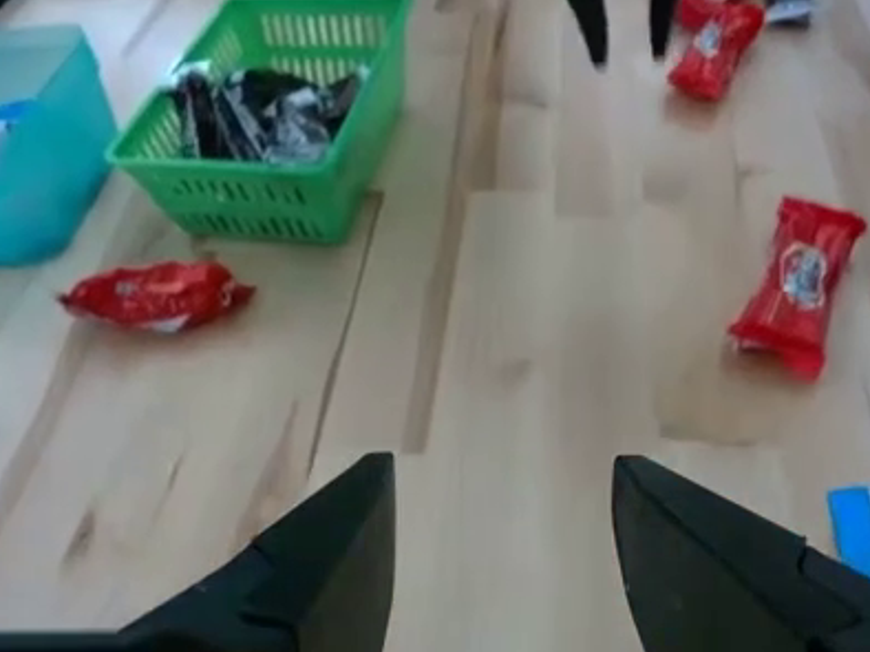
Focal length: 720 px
Prompt: To bring the green basket at <305, 34> to the red wrapper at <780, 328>, is the motion to the right or to the left in the image?
Response: right

Prompt: To get to the green basket at <305, 34>, what vertical direction in the photo does the red wrapper need to move in?
Response: up

Prompt: depth check: moving the green basket at <305, 34> to the red wrapper, does it go closer to the camera or farther from it?
Response: closer

